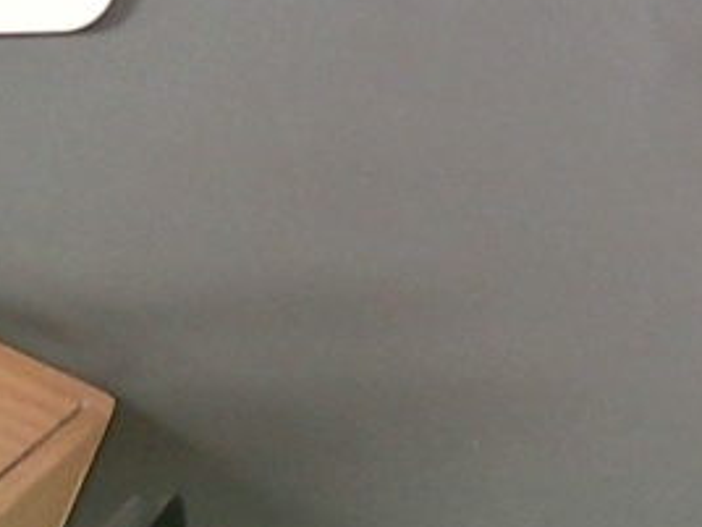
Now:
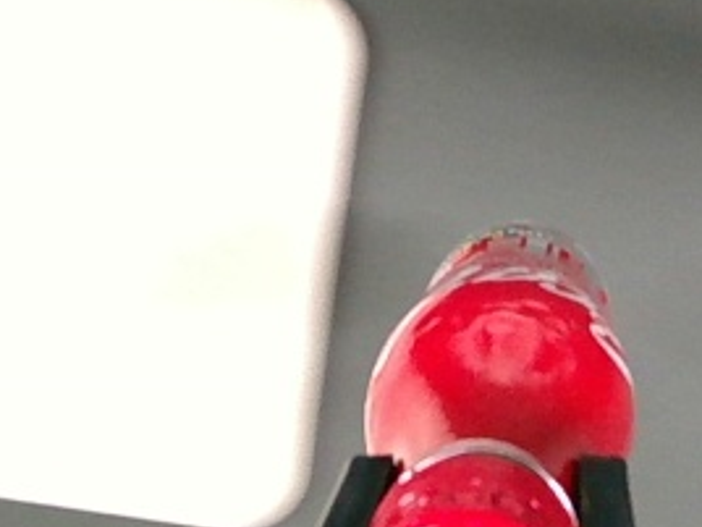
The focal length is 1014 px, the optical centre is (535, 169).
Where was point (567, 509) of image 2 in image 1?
moved
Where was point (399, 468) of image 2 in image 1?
moved
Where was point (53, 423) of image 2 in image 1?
out of view
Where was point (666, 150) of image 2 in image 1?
out of view
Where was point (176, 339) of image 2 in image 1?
out of view
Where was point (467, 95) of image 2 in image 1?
out of view
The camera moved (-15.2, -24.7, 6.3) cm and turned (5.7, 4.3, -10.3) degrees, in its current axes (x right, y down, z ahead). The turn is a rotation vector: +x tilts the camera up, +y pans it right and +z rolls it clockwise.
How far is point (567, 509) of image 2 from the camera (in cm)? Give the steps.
Same point in image 1: it moved, so can't triangulate
Depth ≈ 12.9 cm
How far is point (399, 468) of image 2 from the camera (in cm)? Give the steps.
Same point in image 1: it moved, so can't triangulate
Depth ≈ 15.2 cm
